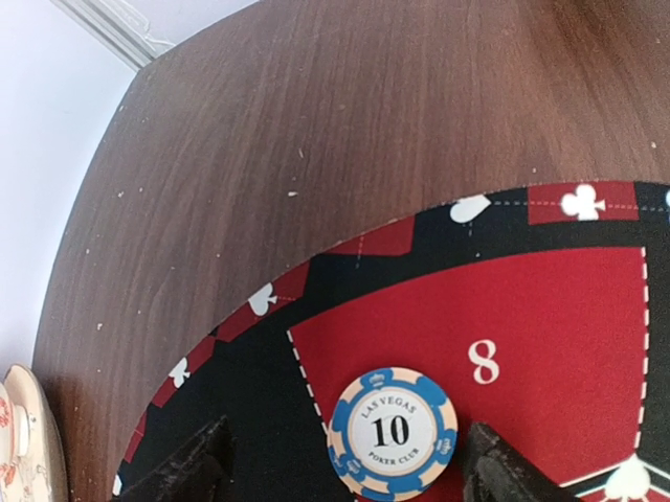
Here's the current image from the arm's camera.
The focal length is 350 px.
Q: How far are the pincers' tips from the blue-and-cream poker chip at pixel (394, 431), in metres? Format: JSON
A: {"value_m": 0.014}
